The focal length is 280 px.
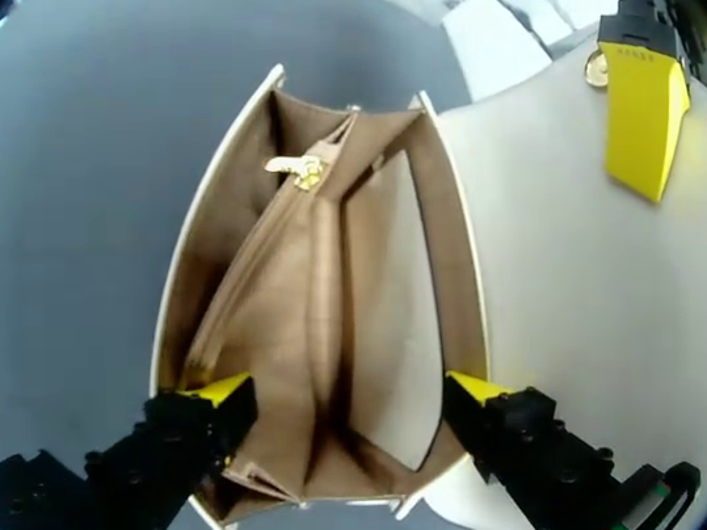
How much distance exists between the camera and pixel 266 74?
20.6 centimetres

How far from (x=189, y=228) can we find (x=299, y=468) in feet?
0.36

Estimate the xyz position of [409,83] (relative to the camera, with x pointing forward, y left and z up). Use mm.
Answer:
(304, -74, 238)

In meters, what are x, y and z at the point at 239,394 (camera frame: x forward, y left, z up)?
(0.087, 0.041, -0.046)

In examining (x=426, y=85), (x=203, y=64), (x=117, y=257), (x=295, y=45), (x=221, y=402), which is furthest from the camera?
(x=426, y=85)

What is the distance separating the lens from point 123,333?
5.08 inches

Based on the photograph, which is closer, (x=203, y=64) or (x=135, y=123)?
(x=135, y=123)

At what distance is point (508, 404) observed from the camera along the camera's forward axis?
6.8 cm

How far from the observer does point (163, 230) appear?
15.3 centimetres

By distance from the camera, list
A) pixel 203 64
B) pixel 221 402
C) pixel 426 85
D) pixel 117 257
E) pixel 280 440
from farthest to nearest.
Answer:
pixel 426 85, pixel 203 64, pixel 117 257, pixel 280 440, pixel 221 402

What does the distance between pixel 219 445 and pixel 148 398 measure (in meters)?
0.12

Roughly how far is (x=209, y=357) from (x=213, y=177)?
6.1cm

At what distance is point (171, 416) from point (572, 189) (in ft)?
0.45

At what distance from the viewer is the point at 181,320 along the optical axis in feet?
0.26

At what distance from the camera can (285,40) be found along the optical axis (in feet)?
0.73

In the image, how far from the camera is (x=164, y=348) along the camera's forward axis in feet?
0.23

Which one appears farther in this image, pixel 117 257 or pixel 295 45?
pixel 295 45

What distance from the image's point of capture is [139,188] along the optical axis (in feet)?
0.48

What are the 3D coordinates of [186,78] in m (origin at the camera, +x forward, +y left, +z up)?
(0.168, 0.142, 0.163)

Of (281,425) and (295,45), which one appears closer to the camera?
(281,425)

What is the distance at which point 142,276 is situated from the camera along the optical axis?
14.2 centimetres

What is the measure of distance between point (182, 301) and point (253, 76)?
0.731 ft

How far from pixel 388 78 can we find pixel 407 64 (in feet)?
0.22
